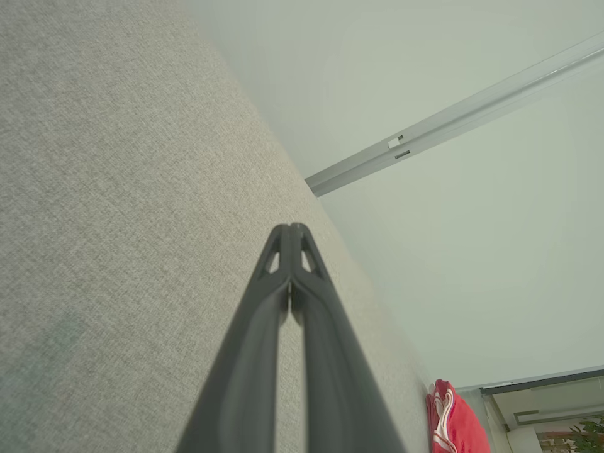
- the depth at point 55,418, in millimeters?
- Approximately 117 millimeters.
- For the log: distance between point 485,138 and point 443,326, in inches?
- Somewhere around 22.3 inches.
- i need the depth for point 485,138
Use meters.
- Close to 0.635 meters.
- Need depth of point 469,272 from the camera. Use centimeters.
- Looks like 82.3 centimeters.
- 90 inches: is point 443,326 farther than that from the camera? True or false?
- false
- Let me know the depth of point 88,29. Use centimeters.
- About 19.1 centimeters from the camera.
